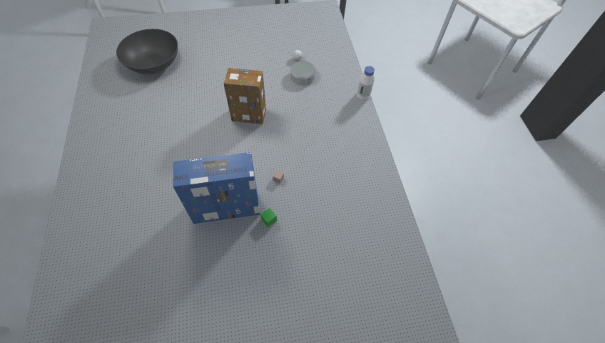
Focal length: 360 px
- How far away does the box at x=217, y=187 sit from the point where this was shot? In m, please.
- The range from the camera to the box at x=217, y=187 is 0.81 m.
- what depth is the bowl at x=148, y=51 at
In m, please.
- The bowl at x=148, y=51 lies at roughly 1.26 m from the camera.
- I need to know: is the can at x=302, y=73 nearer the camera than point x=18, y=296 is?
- Yes
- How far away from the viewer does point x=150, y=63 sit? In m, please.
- Seen from the camera, point x=150, y=63 lies at a depth of 1.24 m.
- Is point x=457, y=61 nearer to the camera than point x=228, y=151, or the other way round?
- Looking at point x=228, y=151 and point x=457, y=61, what sits nearer the lens is point x=228, y=151.
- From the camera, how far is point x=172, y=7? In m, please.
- The distance between the lens and point x=172, y=7 is 2.57 m.
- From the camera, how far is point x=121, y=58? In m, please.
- Along the camera's viewing axis, point x=121, y=58 is 1.19 m out.
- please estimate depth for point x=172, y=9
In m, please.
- The distance from the camera to point x=172, y=9 is 2.56 m.
